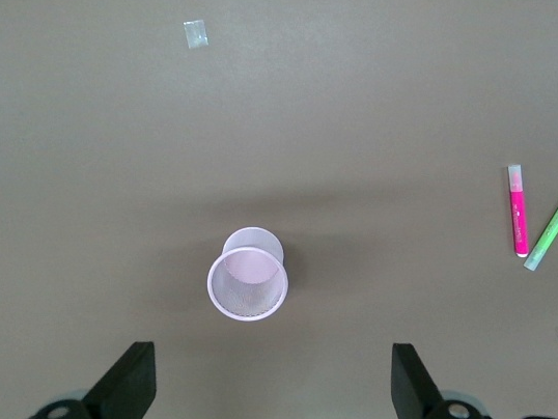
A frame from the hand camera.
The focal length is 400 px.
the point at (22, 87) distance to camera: 19.6 inches
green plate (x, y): no green plate in view
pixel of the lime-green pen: (555, 229)
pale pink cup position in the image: (247, 280)
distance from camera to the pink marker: 20.7 inches
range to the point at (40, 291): 22.1 inches
